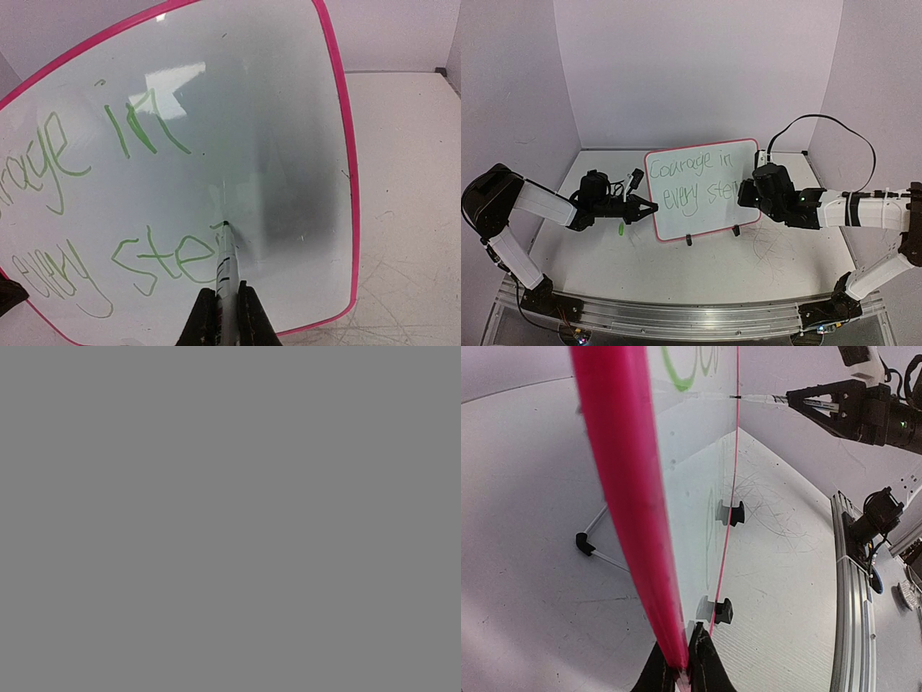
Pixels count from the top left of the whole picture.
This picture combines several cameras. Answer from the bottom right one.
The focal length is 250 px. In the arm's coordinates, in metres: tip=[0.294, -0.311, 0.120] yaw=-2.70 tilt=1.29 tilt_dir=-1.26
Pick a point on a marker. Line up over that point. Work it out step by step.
Marker: pixel (762, 399)
Going straight down, the gripper lands at: (627, 674)
Gap right in the picture ~ 0.067 m
Gap up in the picture ~ 0.235 m
Picture right, in the arm's axes = (cos(yaw), sin(yaw)) = (cos(-2.70), sin(-2.70)) = (-0.904, -0.427)
Picture up, in the arm's axes = (-sin(yaw), cos(yaw)) = (0.427, -0.904)
Move = gap right * picture right + gap up * picture up = 0.067 * (-0.904, -0.427) + 0.235 * (0.427, -0.904) = (0.040, -0.241) m
Goal = tip + move = (0.294, -0.311) + (0.040, -0.241) = (0.334, -0.552) m
Distance to move = sqrt(0.040**2 + (-0.241)**2) = 0.244 m
Lined up before the move (within 0.02 m)? 0.244 >= 0.02, so no
